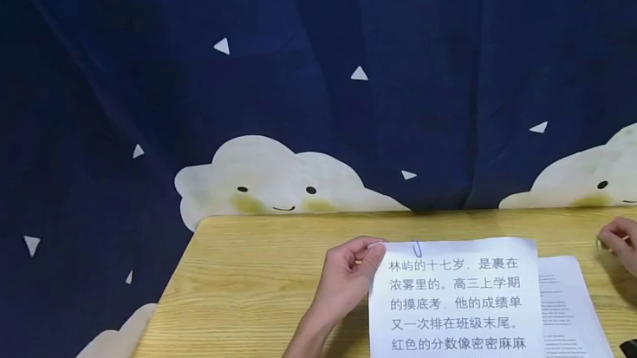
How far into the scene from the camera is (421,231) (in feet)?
2.35

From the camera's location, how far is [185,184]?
2.598 feet

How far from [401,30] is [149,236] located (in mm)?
514

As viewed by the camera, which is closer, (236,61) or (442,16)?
(442,16)

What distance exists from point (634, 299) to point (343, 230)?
1.556 ft

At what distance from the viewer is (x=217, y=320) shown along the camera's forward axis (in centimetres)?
66.8

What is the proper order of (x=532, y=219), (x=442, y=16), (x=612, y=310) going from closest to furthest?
1. (x=442, y=16)
2. (x=612, y=310)
3. (x=532, y=219)

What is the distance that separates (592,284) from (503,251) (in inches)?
8.72

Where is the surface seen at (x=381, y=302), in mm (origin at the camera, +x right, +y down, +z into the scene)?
(78, 171, 503)

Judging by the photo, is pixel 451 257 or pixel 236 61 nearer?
pixel 451 257

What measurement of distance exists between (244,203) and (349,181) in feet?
0.75

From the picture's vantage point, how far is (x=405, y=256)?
0.52 m

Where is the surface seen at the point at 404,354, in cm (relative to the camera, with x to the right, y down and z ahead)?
(10.4, 23.8, 48.2)

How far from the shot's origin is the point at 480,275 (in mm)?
486

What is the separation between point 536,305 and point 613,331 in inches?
6.11

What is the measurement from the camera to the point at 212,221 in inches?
33.22

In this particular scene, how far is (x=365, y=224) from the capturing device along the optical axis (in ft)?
2.48

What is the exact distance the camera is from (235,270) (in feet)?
2.43

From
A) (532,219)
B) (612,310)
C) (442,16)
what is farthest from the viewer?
(532,219)

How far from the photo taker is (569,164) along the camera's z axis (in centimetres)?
59.8

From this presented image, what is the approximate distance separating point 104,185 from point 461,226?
554 millimetres

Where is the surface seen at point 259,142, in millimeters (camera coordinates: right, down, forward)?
(-92, -64, 695)

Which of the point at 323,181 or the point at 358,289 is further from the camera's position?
the point at 323,181
